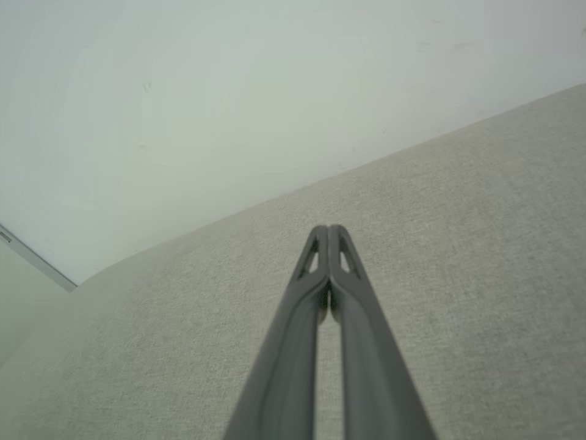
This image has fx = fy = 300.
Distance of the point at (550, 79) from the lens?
~17.8 in.
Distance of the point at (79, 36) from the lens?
~22.3 in.
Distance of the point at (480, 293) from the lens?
~7.2 in.
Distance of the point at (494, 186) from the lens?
~9.9 in.
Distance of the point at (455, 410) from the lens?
~5.8 in.
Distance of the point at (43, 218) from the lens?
~34.4 in.
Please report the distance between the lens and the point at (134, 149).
~27.0 in.
